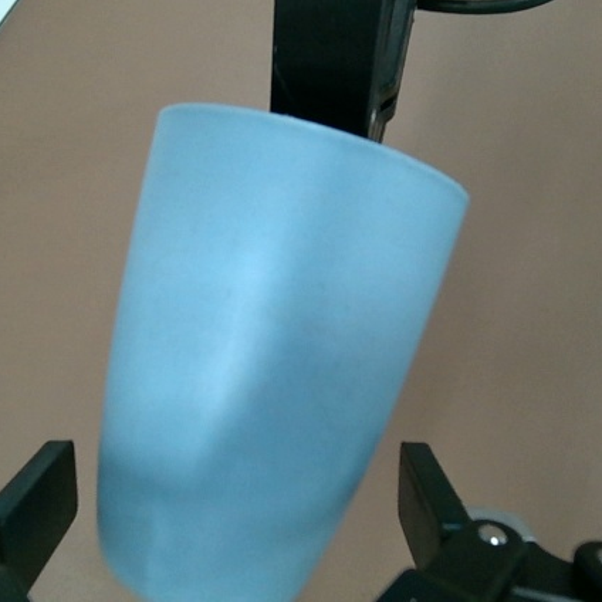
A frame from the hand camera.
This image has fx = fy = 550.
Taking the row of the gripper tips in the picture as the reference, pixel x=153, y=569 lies below it.
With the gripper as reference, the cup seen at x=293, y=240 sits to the right.
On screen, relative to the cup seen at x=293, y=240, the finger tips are lower.
